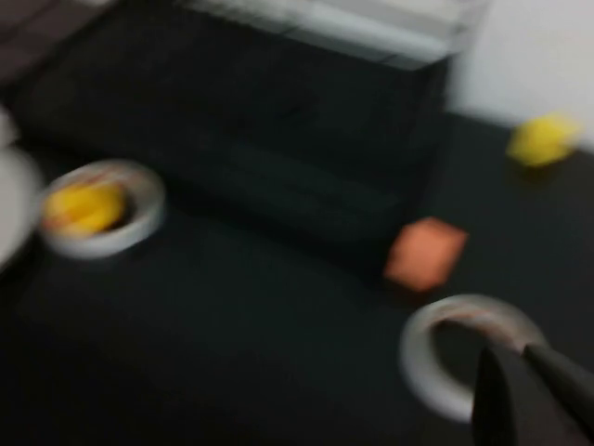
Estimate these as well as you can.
### With the tape roll seen at x=464, y=357 as zero, what's the depth of pixel x=292, y=106?
150 millimeters behind.

